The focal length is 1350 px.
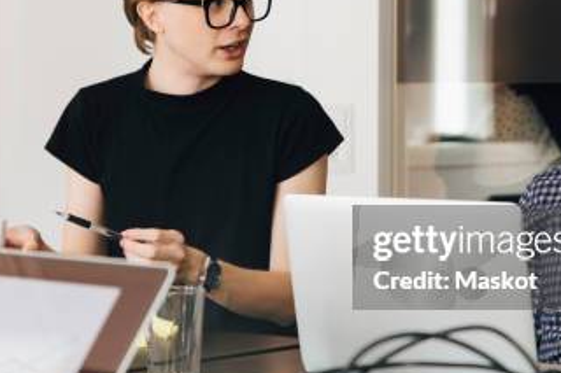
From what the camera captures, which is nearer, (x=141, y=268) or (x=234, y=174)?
(x=141, y=268)

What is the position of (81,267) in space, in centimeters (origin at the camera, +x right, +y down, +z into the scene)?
(-17, 7, 116)

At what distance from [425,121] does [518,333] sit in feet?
5.98

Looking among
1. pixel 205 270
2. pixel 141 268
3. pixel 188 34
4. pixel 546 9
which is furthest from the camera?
pixel 546 9

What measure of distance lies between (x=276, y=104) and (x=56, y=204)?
1508 millimetres

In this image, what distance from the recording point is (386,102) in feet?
11.0

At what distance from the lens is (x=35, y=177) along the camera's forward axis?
4.05 meters

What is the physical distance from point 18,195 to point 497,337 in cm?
271

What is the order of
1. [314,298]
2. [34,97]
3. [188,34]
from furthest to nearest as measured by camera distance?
1. [34,97]
2. [188,34]
3. [314,298]

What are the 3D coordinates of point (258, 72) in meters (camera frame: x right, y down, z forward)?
(-0.06, -0.30, 3.54)

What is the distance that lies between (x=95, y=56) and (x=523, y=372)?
254 cm

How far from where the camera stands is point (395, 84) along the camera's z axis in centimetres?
337

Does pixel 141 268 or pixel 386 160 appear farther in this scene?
pixel 386 160

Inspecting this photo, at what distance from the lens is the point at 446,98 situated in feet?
10.9

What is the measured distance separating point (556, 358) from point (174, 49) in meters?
0.94

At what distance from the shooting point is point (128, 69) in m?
3.83

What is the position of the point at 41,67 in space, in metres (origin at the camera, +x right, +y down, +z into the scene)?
(-0.71, -0.35, 3.99)

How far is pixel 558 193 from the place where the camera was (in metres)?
2.46

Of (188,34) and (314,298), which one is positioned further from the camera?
(188,34)

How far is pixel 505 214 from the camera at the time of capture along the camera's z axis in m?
1.55

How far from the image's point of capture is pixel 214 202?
2.63 meters

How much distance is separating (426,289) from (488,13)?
69.8 inches

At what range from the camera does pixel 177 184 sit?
104 inches
